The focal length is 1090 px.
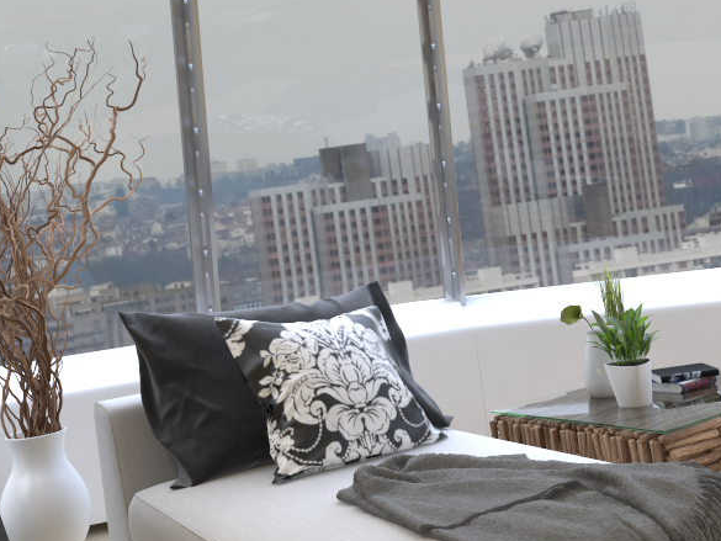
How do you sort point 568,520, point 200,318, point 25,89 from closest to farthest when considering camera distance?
1. point 568,520
2. point 200,318
3. point 25,89

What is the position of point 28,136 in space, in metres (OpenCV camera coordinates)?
(-1.50, -0.61, 4.93)

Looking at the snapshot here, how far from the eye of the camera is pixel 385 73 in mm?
5345

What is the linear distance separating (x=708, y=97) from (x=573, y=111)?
637 millimetres

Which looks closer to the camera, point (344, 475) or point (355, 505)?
point (355, 505)

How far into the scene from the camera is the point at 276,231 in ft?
17.8

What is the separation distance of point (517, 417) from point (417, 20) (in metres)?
2.16

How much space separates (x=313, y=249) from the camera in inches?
217

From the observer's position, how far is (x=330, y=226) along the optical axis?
5497 millimetres

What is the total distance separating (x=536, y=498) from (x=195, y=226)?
9.77 ft

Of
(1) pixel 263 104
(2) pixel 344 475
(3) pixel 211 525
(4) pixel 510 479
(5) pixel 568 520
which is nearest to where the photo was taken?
(5) pixel 568 520

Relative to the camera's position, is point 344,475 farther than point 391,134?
No

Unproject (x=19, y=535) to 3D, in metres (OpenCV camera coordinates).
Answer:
(-1.22, 0.95, 4.02)

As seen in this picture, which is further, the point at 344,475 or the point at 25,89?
the point at 25,89

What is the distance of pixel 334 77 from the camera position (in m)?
5.27

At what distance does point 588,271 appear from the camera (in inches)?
221

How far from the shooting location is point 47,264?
426 cm

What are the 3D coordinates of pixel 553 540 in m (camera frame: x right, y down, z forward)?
(0.42, 0.58, 2.38)

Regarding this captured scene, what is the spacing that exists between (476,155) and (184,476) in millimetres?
2557

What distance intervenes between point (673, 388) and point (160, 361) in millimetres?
1856

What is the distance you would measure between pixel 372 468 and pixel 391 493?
107mm

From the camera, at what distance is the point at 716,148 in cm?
523

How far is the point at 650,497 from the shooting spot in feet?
8.31
